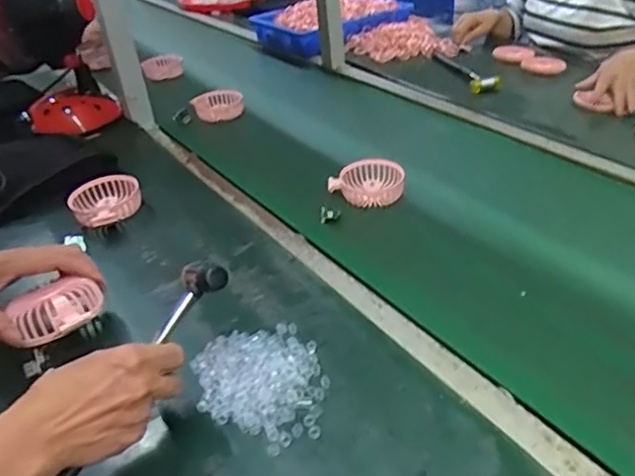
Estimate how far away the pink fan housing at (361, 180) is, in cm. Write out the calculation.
Endpoints: (327, 183), (404, 183)
Physical span ~ 10.8 cm
Apparent span = 404 - 327 = 77 px
Focal length ~ 570 px
Depth = focal length * physical span / apparent span = 570 * 10.8 / 77 = 79.9 cm
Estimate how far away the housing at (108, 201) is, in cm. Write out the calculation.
Endpoints: (71, 212), (140, 187)
Physical span ~ 10.1 cm
Apparent span = sqrt((140 - 71)**2 + (212 - 187)**2) = 73 px
Depth = focal length * physical span / apparent span = 570 * 10.1 / 73 = 78.9 cm
